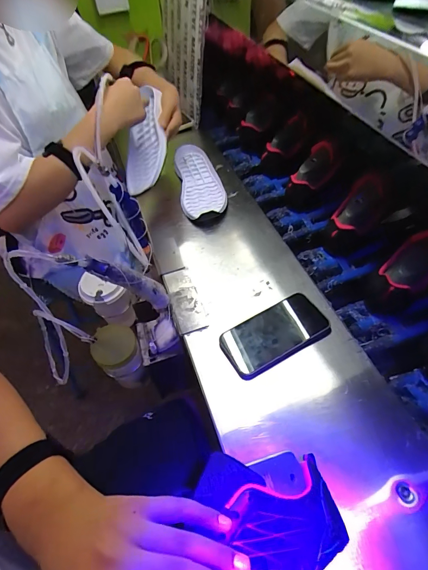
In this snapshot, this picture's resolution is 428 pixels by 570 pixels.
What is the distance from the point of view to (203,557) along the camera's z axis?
244mm

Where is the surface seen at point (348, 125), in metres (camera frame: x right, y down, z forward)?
(0.293, -0.349, 0.740)

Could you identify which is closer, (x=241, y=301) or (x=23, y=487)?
(x=23, y=487)

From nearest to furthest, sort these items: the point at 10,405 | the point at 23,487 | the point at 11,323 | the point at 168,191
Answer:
the point at 23,487 → the point at 10,405 → the point at 168,191 → the point at 11,323

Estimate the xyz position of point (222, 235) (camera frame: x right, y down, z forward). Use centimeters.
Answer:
(1.9, -10.3, 70.5)

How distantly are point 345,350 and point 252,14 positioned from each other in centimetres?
112.3

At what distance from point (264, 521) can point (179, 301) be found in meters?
0.36

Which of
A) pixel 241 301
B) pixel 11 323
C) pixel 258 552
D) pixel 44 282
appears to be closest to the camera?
pixel 258 552

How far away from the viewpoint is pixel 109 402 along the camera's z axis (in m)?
1.35

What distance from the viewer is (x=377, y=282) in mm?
612

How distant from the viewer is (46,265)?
79.6 centimetres

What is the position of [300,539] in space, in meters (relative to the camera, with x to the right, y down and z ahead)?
(0.073, 0.215, 0.286)

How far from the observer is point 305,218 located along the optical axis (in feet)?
2.54

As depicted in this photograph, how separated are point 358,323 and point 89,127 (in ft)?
1.96

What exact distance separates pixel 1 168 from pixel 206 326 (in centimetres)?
38.8

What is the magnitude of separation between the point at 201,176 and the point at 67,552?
75.2cm

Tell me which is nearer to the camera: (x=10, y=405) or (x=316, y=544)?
(x=316, y=544)

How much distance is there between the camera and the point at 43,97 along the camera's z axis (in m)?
0.64

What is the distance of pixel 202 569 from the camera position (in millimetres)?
238

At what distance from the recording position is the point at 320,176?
715 mm

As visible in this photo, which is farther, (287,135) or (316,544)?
(287,135)

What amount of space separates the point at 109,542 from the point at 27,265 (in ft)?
2.30

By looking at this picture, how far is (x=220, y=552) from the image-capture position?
249 mm
